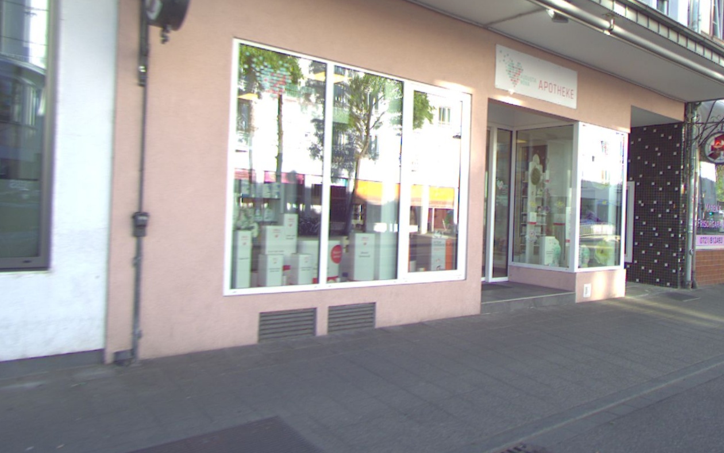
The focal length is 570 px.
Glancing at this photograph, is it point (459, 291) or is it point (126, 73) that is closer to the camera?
point (126, 73)

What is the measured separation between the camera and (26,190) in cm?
449

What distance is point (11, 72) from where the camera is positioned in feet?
14.5

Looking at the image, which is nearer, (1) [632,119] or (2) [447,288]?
(2) [447,288]

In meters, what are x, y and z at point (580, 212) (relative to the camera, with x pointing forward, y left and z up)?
(9.55, -3.73, 0.22)

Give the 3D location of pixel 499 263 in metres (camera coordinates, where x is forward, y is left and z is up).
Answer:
(9.80, -2.40, -0.62)

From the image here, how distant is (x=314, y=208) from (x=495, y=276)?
438 cm

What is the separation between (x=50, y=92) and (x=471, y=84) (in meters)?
4.58

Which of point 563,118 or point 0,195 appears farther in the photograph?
point 563,118

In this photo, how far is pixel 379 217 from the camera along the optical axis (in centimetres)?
642

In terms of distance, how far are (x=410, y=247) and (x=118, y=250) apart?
11.6ft

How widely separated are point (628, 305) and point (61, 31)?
25.8 ft

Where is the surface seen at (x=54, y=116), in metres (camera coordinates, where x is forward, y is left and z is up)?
(4.31, 2.27, 0.79)

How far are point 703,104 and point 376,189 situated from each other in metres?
8.27

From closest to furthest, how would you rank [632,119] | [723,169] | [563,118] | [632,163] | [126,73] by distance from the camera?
[126,73] → [563,118] → [632,119] → [632,163] → [723,169]

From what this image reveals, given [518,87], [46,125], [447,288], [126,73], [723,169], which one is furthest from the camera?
[723,169]

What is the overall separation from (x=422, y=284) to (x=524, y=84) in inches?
121

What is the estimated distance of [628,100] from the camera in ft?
30.7

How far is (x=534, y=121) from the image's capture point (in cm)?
920

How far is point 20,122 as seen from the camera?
171 inches

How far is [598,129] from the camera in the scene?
963cm

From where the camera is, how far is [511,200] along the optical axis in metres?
9.53

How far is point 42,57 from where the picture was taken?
436 cm
